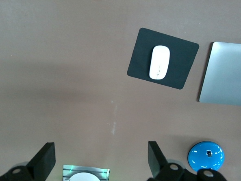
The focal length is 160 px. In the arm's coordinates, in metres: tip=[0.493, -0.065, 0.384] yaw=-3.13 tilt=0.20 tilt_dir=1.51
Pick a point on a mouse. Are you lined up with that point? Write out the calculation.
Mouse: at (159, 62)
Where the gripper would land: (110, 70)
Offset right in the image: about 0.161 m
Offset up in the image: about 0.026 m
Image right, in the arm's axes = (cos(yaw), sin(yaw)) = (cos(-3.13), sin(-3.13)) = (-1.000, -0.012)
Image up, in the arm's axes = (-sin(yaw), cos(yaw)) = (0.012, -1.000)
Move = offset right * image right + offset up * image up = 0.161 * (-1.000, -0.012) + 0.026 * (0.012, -1.000) = (-0.161, -0.028) m
New position = tip + move = (0.493, -0.065) + (-0.161, -0.028) = (0.332, -0.093) m
Length of the move = sqrt((-0.161)^2 + (-0.028)^2) = 0.163 m
Lined up (within 0.02 m)? 0.163 >= 0.02, so no
